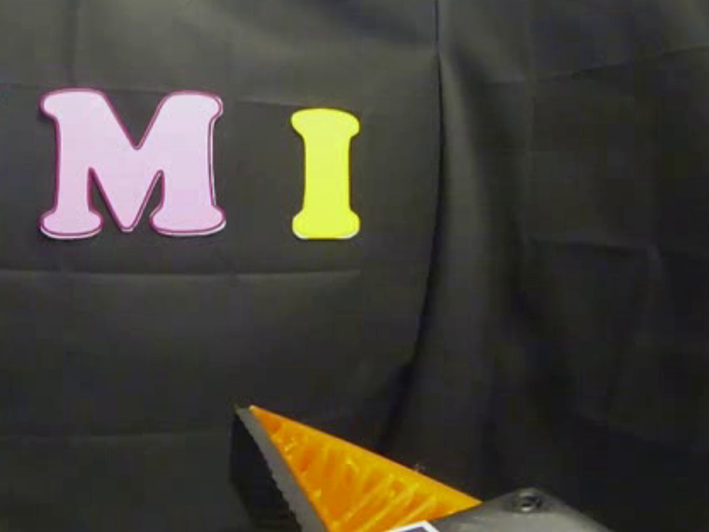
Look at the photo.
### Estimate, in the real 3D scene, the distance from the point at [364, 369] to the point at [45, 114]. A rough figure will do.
About 940 mm

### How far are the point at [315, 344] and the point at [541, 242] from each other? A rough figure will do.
About 552 mm

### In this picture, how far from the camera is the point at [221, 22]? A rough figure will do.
About 1051 mm

